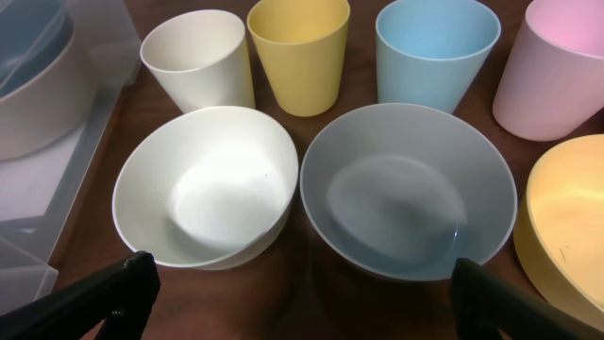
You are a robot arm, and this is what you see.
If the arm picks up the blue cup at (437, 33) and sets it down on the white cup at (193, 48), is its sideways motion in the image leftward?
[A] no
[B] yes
B
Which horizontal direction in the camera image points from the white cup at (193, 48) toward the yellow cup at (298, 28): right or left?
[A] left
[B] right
B
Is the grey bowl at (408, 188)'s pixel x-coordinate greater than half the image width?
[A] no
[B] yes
B
